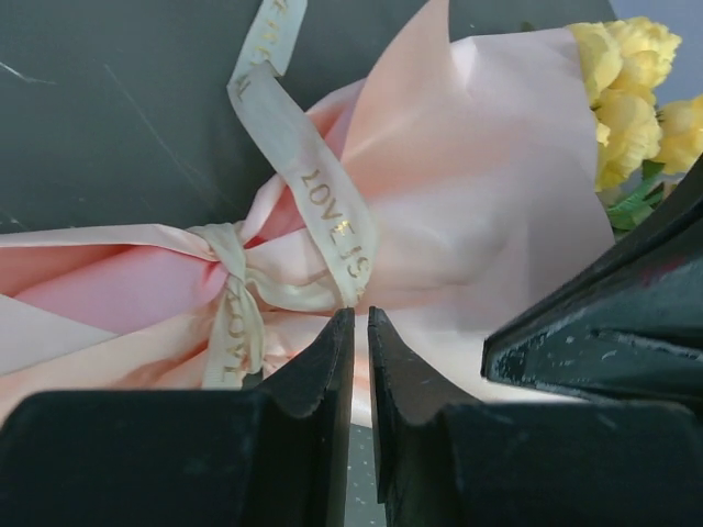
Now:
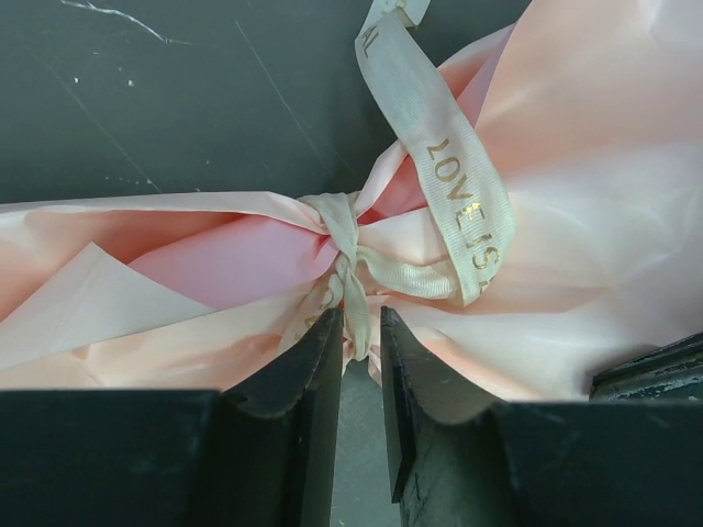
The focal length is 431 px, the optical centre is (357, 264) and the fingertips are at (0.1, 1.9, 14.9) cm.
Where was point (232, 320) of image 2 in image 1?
[127, 347]
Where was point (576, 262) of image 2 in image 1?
[427, 265]
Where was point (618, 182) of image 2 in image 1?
[456, 201]
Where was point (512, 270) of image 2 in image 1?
[380, 275]
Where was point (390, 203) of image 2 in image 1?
[273, 229]
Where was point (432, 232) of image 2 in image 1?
[311, 250]
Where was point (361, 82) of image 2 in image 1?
[237, 123]
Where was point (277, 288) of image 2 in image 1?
[173, 312]
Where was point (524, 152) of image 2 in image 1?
[379, 179]
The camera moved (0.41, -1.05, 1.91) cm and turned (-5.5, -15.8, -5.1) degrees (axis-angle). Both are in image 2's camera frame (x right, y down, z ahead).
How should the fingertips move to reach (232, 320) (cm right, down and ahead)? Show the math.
Same point in image 1: (127, 347)
Lens distortion: small
Without the rotation = (127, 347) rotated by (5.5, 15.8, 5.1) degrees = (261, 285)
Disparity in y = 285 - 320 = -35 px
Pixels from centre = 285 - 264 = 21 px
Depth = (focal length * move down - pixels from centre * move ahead) / disparity = (431 * (-1.05) - 21 * 1.91) / (-35) = (-452.55 - 40.11) / (-35) = -492.66 / (-35) = 14.1 cm
Right of the camera = (x - centre x) * depth / focal length = (232 - 357) * 14.1 / 431 = -4.1 cm
Down from the camera = (y - centre y) * depth / focal length = (320 - 264) * 14.1 / 431 = 1.8 cm
From the fingertips = (right, down, depth) - fingertips = (-4.1, 1.8, 14.1) - (0.1, 1.9, 14.9) = (-4.2, -0.1, -0.8) cm
Between the fingers? maybe
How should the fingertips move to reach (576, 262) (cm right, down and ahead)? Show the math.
Same point in image 1: (427, 265)
Lens distortion: small
Without the rotation = (427, 265) rotated by (5.5, 15.8, 5.1) degrees = (560, 234)
Disparity in y = 234 - 262 = -28 px
Pixels from centre = 234 - 264 = -30 px
Depth = (focal length * move down - pixels from centre * move ahead) / disparity = (431 * (-1.05) - (-30) * 1.91) / (-28) = (-452.55 - (-57.3)) / (-28) = -395.25 / (-28) = 14.1 cm
Right of the camera = (x - centre x) * depth / focal length = (576 - 357) * 14.1 / 431 = 7.2 cm
Down from the camera = (y - centre y) * depth / focal length = (262 - 264) * 14.1 / 431 = -0.1 cm
From the fingertips = (right, down, depth) - fingertips = (7.2, -0.1, 14.1) - (0.1, 1.9, 14.9) = (7.1, -2.0, -0.8) cm
Between the fingers? no
